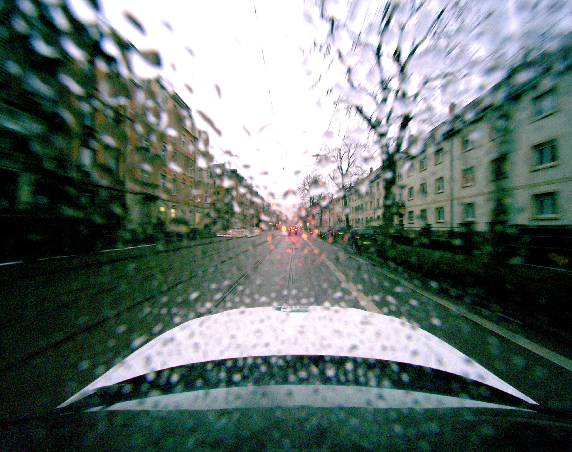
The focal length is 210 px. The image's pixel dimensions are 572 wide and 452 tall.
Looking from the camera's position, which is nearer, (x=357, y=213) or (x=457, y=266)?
(x=457, y=266)

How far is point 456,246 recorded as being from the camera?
38.4ft

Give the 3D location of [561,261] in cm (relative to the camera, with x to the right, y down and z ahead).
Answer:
(887, 119, 698)

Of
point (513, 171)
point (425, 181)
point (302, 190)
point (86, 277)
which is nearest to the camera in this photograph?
point (86, 277)

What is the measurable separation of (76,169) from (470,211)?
31.7 m

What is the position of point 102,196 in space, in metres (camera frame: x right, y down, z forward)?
(-16.77, -2.52, 19.11)

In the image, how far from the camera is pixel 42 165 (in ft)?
45.7

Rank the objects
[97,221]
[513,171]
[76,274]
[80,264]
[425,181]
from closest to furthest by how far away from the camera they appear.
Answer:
[76,274] < [80,264] < [97,221] < [513,171] < [425,181]

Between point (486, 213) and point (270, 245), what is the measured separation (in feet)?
55.9

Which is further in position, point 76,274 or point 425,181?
point 425,181

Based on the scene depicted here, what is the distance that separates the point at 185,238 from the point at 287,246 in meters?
11.8

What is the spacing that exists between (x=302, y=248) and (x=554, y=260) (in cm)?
1146

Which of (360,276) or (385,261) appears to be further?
(385,261)

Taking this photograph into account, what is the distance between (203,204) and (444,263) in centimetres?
3978

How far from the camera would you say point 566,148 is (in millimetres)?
11669

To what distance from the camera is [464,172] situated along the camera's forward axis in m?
18.8

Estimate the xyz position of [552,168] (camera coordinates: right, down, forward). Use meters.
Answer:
(15.12, -3.17, 12.34)

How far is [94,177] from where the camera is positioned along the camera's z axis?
722 inches

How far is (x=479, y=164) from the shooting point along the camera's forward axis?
56.4ft

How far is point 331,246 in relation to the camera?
18.5m

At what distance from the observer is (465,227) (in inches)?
731

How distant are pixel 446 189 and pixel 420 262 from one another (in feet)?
60.5

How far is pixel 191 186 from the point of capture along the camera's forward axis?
3590 centimetres
